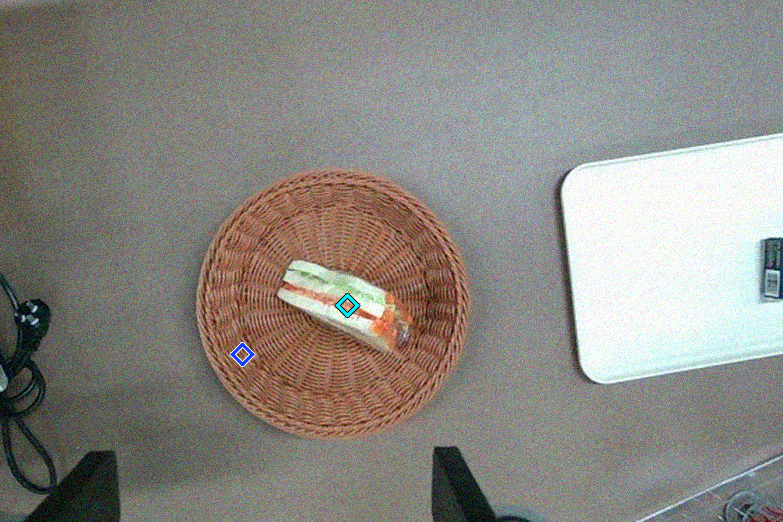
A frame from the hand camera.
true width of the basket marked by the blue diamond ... 295 millimeters
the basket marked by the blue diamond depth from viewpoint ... 609 millimeters
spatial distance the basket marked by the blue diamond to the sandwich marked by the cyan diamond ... 160 millimeters
